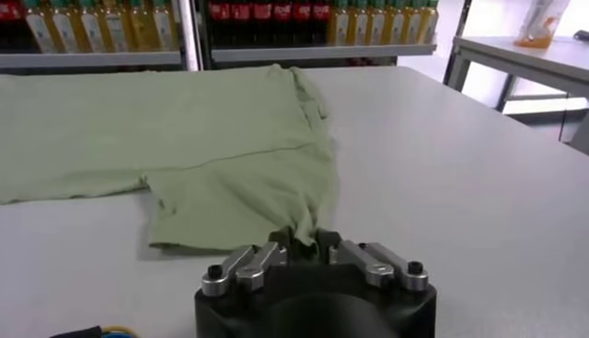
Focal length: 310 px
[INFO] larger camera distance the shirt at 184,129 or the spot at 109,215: The shirt at 184,129
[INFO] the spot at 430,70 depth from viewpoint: 186.1 cm
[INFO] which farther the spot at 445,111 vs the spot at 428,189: The spot at 445,111
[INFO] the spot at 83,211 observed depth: 25.7 cm
